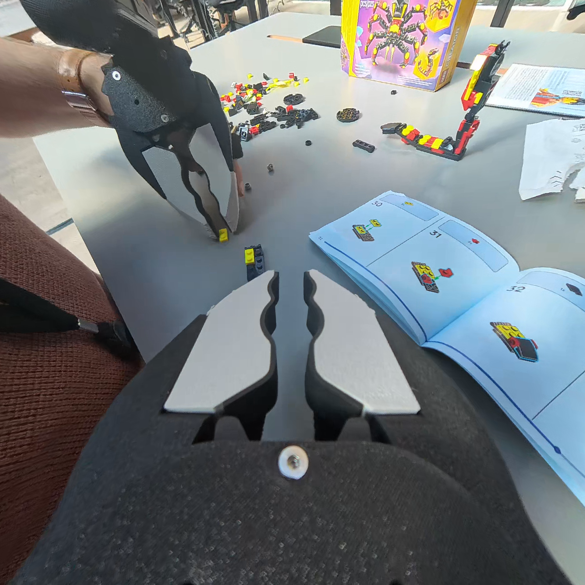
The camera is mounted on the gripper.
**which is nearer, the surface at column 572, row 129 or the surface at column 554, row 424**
The surface at column 554, row 424 is closest.

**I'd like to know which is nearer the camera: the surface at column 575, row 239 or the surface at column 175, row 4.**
Should be the surface at column 575, row 239.

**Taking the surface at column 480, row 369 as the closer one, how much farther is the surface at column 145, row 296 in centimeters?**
My estimate is 9.1 cm.

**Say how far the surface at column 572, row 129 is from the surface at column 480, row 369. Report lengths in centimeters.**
Looks like 30.4 cm.

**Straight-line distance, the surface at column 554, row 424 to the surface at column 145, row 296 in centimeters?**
Around 29.9 cm.

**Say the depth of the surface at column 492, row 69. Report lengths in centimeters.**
About 20.4 cm from the camera.

